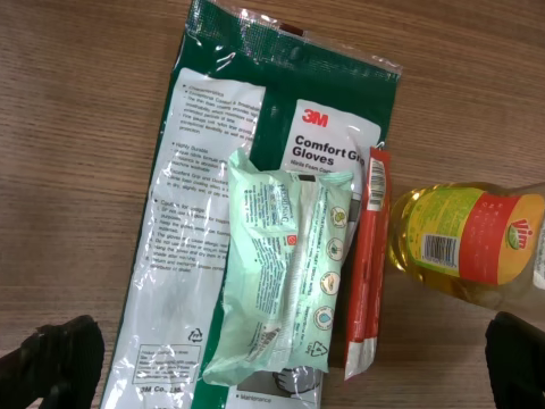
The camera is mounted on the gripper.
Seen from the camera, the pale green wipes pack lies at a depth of 19.5 cm.
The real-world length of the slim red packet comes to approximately 14.2 cm.
